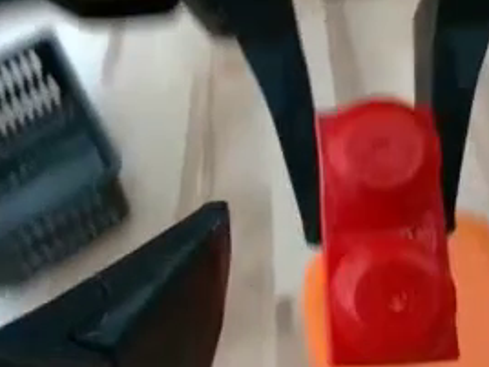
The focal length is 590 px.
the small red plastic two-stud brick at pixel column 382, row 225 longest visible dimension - 57 millimetres
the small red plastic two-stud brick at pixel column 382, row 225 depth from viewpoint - 131 millimetres
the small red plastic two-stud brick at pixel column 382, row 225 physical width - 27 millimetres
